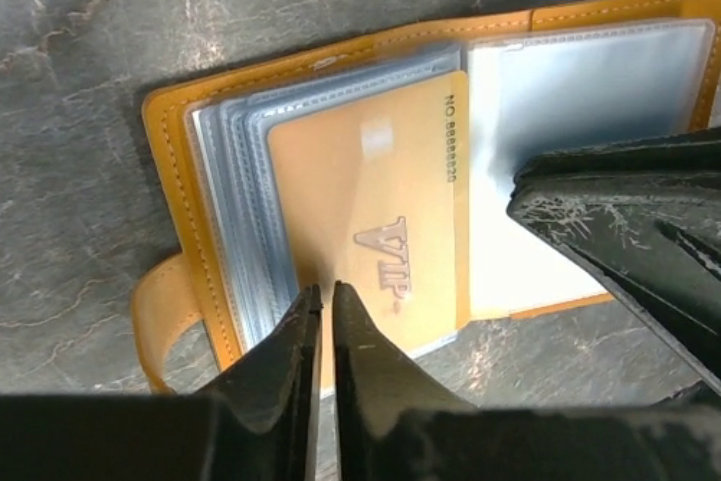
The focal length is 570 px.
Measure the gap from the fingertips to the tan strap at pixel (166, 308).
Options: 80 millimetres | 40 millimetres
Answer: 40 millimetres
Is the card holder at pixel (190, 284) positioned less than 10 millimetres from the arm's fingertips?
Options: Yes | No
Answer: No
